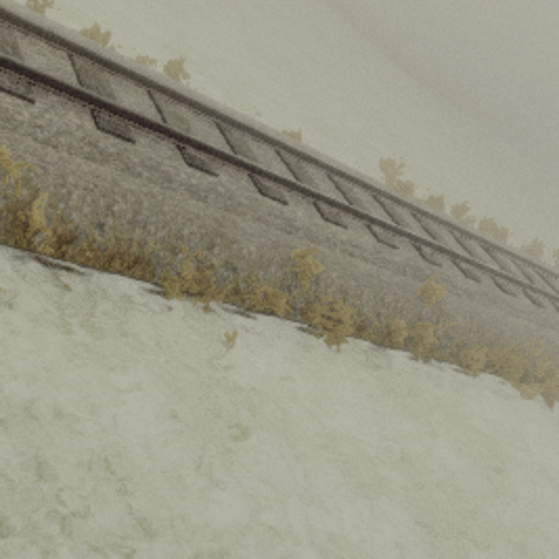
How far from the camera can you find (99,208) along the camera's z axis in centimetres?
724

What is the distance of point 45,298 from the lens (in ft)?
22.6

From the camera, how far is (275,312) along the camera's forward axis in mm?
9104

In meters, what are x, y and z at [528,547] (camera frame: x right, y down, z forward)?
(3.36, 3.69, 9.81)

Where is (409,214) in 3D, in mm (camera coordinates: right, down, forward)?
(2716, -1421, 15057)

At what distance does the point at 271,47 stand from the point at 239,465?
74.1 ft

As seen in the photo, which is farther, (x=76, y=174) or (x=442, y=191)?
(x=442, y=191)

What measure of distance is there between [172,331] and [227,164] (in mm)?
3023

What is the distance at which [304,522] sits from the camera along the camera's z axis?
725cm

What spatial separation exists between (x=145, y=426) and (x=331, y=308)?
3.91m

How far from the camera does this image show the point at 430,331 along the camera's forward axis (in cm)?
1111

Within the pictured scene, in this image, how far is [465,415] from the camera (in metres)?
11.8

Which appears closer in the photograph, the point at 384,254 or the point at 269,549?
the point at 269,549

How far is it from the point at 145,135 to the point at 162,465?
458cm

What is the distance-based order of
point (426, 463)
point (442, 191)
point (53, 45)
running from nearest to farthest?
point (53, 45), point (426, 463), point (442, 191)

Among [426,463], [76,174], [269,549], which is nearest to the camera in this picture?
[269,549]

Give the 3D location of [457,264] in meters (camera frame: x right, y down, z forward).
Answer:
(3.49, -0.31, 14.13)

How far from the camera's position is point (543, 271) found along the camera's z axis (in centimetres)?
1919

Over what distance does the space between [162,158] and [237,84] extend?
11226 mm

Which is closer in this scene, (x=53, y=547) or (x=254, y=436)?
(x=53, y=547)
